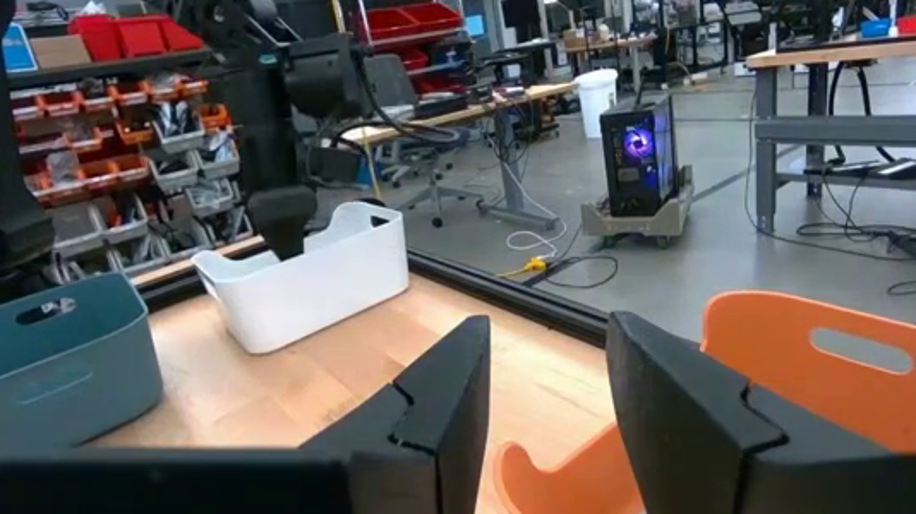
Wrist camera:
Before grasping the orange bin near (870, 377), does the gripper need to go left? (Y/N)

N

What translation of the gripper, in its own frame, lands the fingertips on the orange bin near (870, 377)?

179 millimetres to the right / 107 millimetres down / 141 millimetres forward

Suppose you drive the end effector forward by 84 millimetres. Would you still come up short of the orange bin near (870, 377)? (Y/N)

Y

